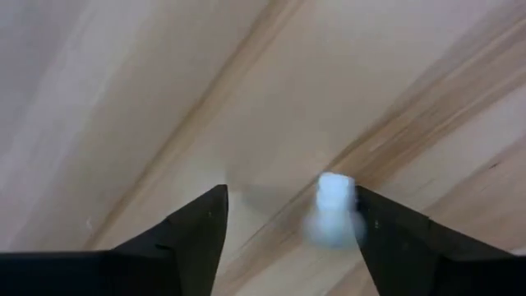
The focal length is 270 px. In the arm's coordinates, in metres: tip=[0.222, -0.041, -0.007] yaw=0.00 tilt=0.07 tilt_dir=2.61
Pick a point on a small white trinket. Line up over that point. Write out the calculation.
Small white trinket: at (334, 209)
Spot straight below the gripper: (289, 192)
Error right in the image ≈ 0.019 m
Error up in the image ≈ -0.008 m
Image right, in the arm's axes = (cos(yaw), sin(yaw)) = (cos(0.00), sin(0.00)) = (1.000, 0.000)
Image up, in the arm's axes = (-sin(yaw), cos(yaw)) = (0.000, 1.000)
Move = error right × image right + error up × image up = 0.019 × (1.000, 0.000) + (-0.008) × (0.000, 1.000) = (0.019, -0.008) m
Target = tip + move = (0.222, -0.041) + (0.019, -0.008) = (0.241, -0.049) m
Length of the move = √(0.019² + (-0.008)²) = 0.021 m
Lined up to begin with (within 0.02 m)? 0.021 ≥ 0.02, so no
